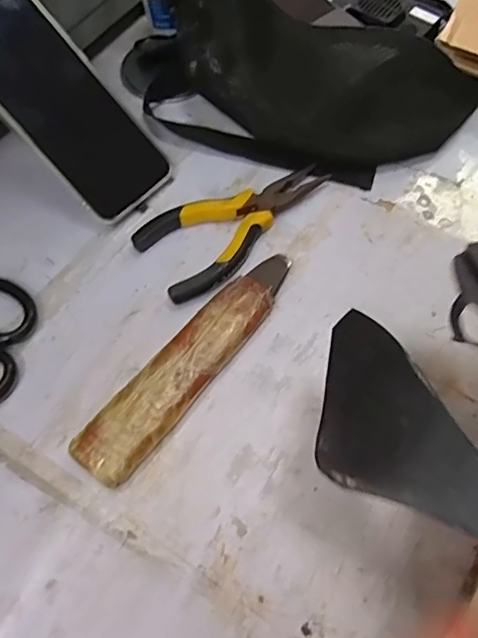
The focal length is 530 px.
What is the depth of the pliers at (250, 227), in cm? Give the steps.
Opposite edges: (131, 241), (327, 179)
Physical size parallel to the image plane ≈ 15.5 cm
Size in pixels = √((327 - 131)² + (241 - 179)²) = 206 px
Depth = focal length · physical size / size in pixels = 530 · 15.5 / 206 = 39.9 cm
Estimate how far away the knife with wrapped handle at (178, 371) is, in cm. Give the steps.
Opposite edges: (286, 260), (87, 473)
Physical size parallel to the image plane ≈ 19.4 cm
Size in pixels = √((286 - 87)² + (473 - 260)²) = 291 px
Depth = focal length · physical size / size in pixels = 530 · 19.4 / 291 = 35.3 cm
